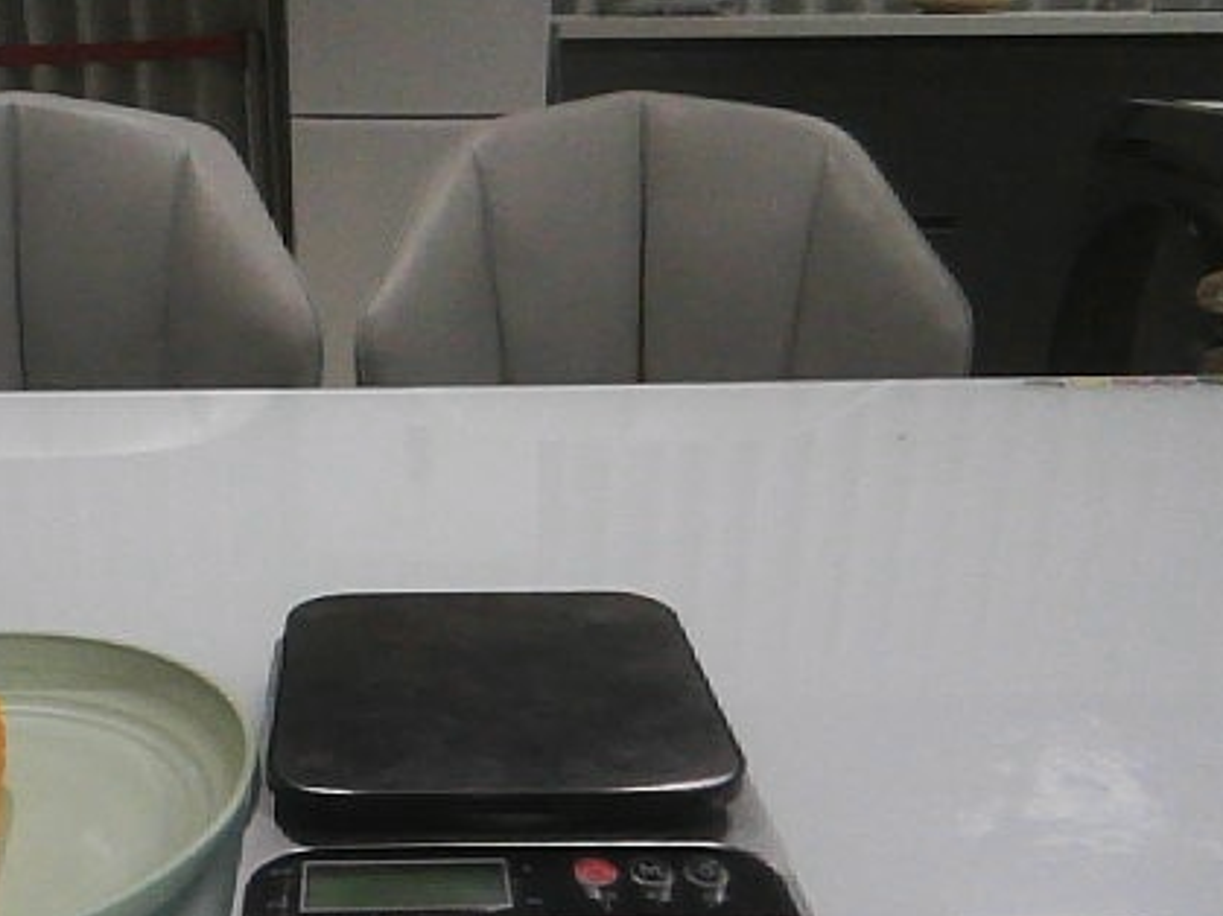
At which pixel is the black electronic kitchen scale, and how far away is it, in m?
(485, 794), 0.397 m
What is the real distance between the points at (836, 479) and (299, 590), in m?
0.318
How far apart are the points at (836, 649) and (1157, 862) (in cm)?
16.7
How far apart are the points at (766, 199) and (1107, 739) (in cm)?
80.3
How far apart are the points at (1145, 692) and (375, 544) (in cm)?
33.9
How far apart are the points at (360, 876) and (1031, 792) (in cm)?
23.5
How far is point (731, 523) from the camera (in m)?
0.713
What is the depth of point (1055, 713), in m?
0.524
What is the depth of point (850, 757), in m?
0.492
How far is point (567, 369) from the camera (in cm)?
120.8
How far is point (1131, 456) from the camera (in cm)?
81.6
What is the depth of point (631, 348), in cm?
122.3
